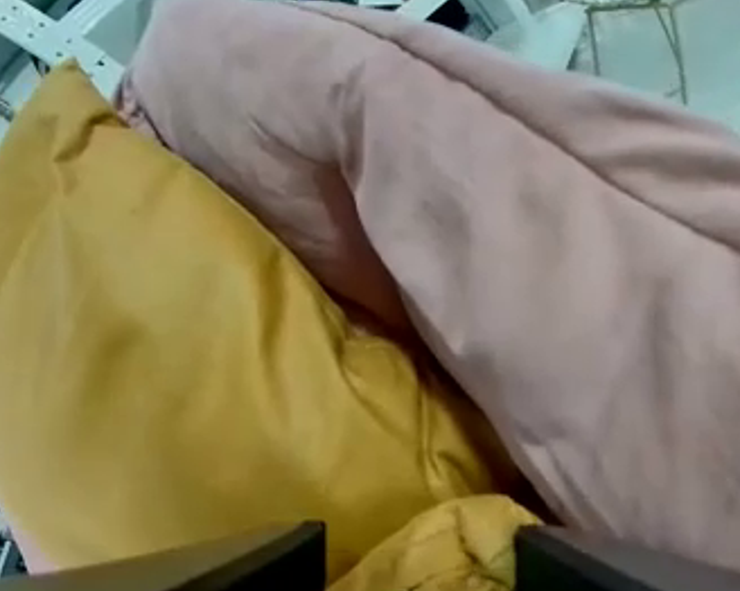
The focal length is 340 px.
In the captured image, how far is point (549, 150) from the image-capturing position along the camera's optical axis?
106 mm

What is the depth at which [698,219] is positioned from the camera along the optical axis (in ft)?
0.229

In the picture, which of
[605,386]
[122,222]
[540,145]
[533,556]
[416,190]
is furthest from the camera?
[122,222]

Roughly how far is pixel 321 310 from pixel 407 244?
0.073 m

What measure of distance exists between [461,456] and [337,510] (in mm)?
76

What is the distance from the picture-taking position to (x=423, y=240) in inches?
5.92

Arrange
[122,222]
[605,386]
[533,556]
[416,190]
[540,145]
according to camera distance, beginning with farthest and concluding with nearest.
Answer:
[122,222], [416,190], [540,145], [605,386], [533,556]

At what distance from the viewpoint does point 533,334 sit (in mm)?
106

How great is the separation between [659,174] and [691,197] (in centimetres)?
1.2

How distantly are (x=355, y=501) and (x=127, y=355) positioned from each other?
0.140 m

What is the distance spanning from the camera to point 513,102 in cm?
11.7

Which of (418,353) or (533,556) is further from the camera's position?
(418,353)

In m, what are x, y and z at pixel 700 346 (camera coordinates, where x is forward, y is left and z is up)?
(0.061, -0.081, -0.009)

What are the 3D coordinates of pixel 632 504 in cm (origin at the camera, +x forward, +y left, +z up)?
(6.8, -7.6, -5.8)

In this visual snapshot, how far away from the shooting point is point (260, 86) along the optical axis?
19.8cm

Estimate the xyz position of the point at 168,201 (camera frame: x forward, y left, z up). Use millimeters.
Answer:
(198, 123, 60)

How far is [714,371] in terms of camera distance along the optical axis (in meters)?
0.056

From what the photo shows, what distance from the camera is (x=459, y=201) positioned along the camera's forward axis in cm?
13.1

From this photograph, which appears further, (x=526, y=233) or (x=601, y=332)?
(x=526, y=233)

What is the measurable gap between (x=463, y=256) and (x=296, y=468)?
122mm

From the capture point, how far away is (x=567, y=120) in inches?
4.09

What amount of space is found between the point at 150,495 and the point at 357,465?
118 millimetres

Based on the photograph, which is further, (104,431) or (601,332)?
(104,431)
